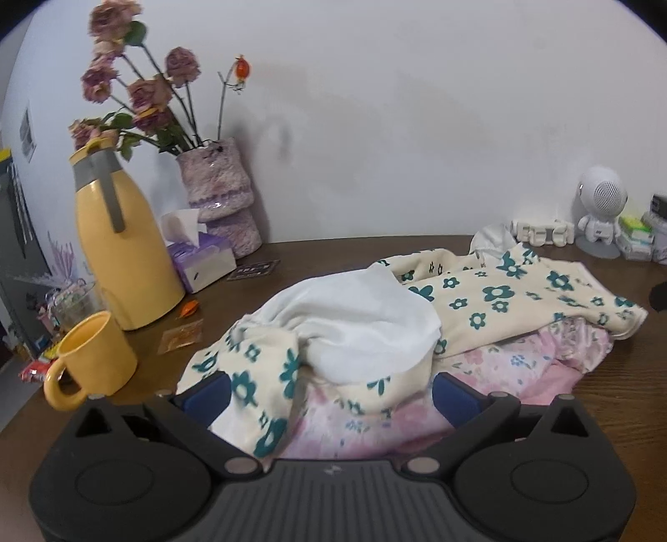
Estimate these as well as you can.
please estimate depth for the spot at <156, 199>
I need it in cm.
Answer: 75.2
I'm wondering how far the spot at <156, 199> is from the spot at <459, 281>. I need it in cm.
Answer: 81.4
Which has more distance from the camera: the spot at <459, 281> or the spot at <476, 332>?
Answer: spot at <459, 281>
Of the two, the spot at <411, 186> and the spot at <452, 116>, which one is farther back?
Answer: spot at <411, 186>
